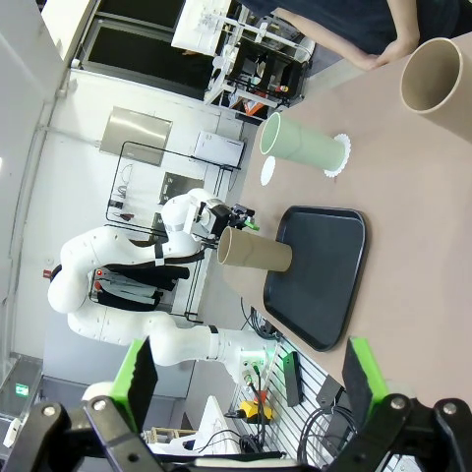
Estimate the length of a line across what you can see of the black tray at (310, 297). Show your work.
Physical span ≈ 26.5 cm
Opposite edges: (299, 335), (330, 208)
Span in the image = √((330 − 299)² + (335 − 208)²) = 131 px
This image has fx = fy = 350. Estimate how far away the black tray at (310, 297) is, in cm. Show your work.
Depth = focal length × physical span ÷ span in the image = 350 × 26.5 ÷ 131 = 70.8 cm
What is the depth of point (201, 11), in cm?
271.2
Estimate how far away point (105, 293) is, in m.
4.125
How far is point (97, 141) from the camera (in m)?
4.225
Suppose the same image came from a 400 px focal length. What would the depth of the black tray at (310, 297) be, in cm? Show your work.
Depth = focal length × physical span ÷ span in the image = 400 × 26.5 ÷ 131 = 80.9 cm
